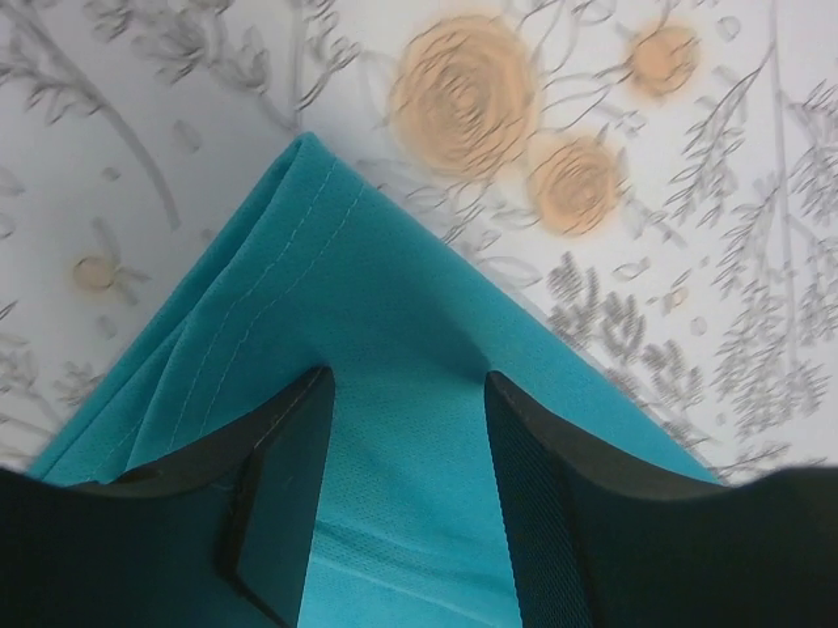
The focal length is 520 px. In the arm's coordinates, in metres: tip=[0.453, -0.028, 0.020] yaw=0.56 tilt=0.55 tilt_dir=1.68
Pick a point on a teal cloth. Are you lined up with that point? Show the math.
Teal cloth: pixel (321, 274)
Going straight down, the gripper lands at: (398, 370)
Error right in the picture ≈ -0.021 m
Error up in the picture ≈ 0.032 m
Picture right, in the arm's axes = (cos(yaw), sin(yaw)) = (cos(0.56), sin(0.56)) = (0.847, 0.531)
Picture up, in the arm's axes = (-sin(yaw), cos(yaw)) = (-0.531, 0.847)
Move = error right · picture right + error up · picture up = -0.021 · (0.847, 0.531) + 0.032 · (-0.531, 0.847) = (-0.035, 0.016) m
New position = tip + move = (0.453, -0.028) + (-0.035, 0.016) = (0.418, -0.012) m
Length of the move = √((-0.035)² + 0.016²) = 0.038 m
Lined up (within 0.02 m)? 0.038 ≥ 0.02, so no
